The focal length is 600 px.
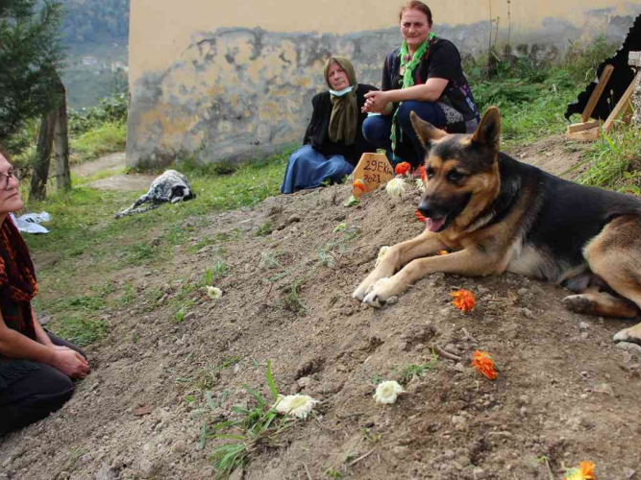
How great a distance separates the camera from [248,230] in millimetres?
6265

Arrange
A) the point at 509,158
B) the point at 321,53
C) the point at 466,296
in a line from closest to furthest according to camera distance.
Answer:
1. the point at 466,296
2. the point at 509,158
3. the point at 321,53

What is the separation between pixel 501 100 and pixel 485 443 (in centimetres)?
820

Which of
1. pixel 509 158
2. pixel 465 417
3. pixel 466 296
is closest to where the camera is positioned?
pixel 465 417

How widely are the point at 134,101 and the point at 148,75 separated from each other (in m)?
0.58

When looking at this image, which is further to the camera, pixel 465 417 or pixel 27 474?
pixel 27 474

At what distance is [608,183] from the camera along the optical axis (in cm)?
486

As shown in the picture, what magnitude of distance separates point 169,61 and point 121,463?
31.0 ft

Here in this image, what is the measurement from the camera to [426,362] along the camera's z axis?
2.85 m

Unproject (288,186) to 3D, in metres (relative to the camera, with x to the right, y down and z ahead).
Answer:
(-0.39, -0.66, 7.55)

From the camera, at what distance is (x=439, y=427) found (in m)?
2.57

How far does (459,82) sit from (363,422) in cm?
363

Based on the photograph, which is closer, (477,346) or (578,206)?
(477,346)

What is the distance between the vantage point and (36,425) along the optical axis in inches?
151

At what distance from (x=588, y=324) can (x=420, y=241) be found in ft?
3.60

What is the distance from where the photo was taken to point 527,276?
3593 millimetres

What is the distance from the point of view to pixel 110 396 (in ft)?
12.7

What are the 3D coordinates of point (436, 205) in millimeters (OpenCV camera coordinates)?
(665, -195, 3420)

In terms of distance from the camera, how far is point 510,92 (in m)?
9.80

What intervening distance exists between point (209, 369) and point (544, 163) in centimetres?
391

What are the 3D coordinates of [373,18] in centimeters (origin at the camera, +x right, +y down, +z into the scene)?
(94, -390, 1061)

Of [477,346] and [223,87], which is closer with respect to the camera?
[477,346]

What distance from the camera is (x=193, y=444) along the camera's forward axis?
302 centimetres
